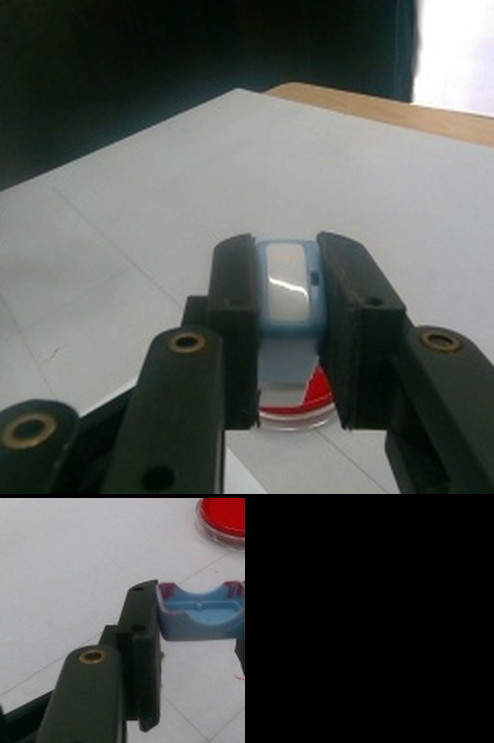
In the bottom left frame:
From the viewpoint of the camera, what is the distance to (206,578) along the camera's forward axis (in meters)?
0.227

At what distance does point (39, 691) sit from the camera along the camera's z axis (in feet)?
0.600

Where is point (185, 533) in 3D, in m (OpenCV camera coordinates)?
(0.052, -0.071, 0.264)

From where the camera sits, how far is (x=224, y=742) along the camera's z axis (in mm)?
149

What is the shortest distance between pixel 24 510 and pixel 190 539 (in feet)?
0.491

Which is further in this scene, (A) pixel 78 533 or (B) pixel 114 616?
(A) pixel 78 533

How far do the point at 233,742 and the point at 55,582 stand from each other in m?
0.161

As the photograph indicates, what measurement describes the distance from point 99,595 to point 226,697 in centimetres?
11.0

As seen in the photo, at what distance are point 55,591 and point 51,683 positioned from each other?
74mm

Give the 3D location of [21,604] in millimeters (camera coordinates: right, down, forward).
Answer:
(-65, -10, 230)

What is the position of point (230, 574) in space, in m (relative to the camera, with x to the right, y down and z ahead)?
(0.078, -0.033, 0.226)

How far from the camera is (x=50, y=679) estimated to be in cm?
18.7

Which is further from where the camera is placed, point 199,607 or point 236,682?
point 236,682

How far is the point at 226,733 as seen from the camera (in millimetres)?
152

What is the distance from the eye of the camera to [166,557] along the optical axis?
0.810ft

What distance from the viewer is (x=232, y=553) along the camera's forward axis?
24.1 cm

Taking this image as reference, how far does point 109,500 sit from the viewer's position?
307 mm

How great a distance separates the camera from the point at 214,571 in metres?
0.230

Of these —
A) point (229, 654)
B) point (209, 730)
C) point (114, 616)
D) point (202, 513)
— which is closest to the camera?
point (209, 730)

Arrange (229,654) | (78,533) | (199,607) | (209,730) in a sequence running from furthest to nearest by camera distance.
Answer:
(78,533)
(229,654)
(209,730)
(199,607)

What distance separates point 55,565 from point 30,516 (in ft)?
0.245

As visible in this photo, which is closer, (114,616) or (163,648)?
(163,648)

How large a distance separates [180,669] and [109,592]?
7.7cm
